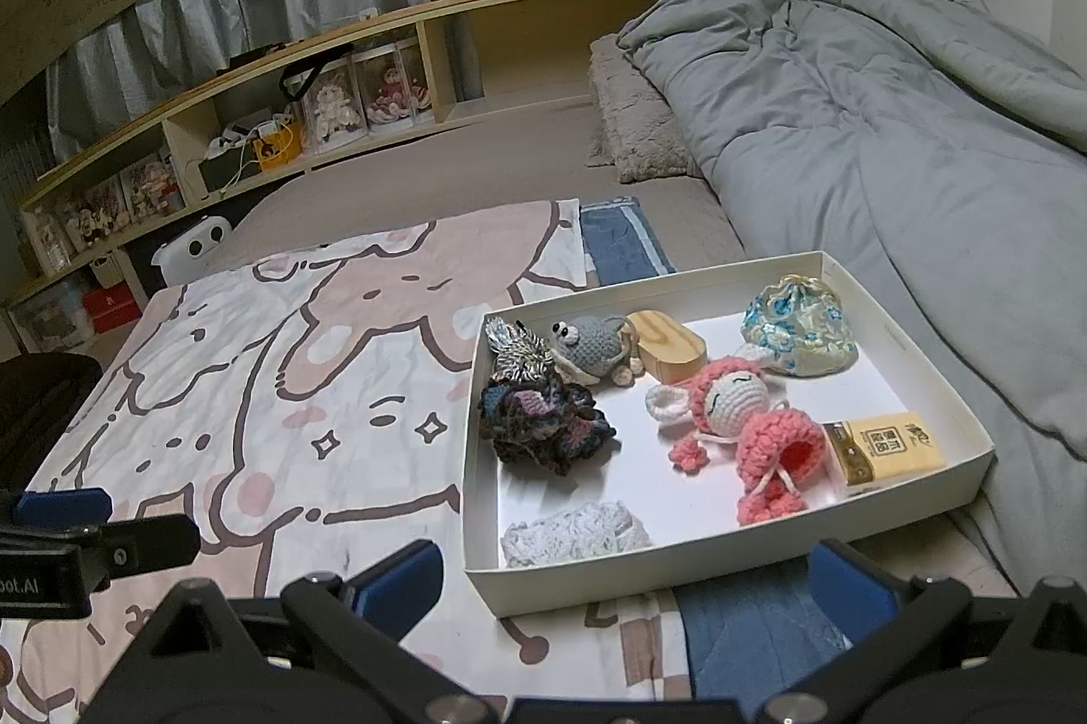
Along its longest axis, how long is the white knit strip, in cm? Answer in a sentence.
The estimated length of the white knit strip is 7.8 cm.
Tell me the distance from the viewpoint to the white knit strip. In cm, please. Answer in a sentence.
Looking through the camera, the white knit strip is about 30.5 cm away.
Which would the camera see as farther away: the pink yarn doll or the grey yarn critter? Answer in a sentence.
Of the pink yarn doll and the grey yarn critter, the one with the larger depth is the grey yarn critter.
Depth estimate for the yellow card pack, please. In cm, please. Answer in a sentence.
The yellow card pack lies at roughly 33.7 cm from the camera.
